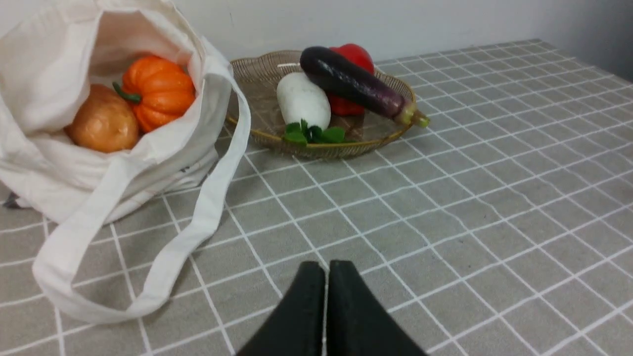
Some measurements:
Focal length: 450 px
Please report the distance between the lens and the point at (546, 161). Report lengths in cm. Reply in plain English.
Depth: 53.6 cm.
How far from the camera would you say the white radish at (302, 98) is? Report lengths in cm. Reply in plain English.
Around 48.8 cm.
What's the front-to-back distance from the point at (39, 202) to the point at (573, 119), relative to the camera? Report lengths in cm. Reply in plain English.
27.8 cm more distance.
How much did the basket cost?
Can't tell from the photo.
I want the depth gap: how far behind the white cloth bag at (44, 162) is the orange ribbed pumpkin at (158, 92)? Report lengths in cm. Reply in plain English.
Roughly 9.7 cm.
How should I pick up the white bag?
Lift it gently by its straps, keeping it upright so the contents don't fall out.
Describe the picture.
A white cloth bag holding an orange pumpkin and a brownish round item sits beside a woven basket of vegetables on a gray tiled surface, with a dark gripper in front.
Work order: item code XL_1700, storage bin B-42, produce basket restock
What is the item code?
XL_1700
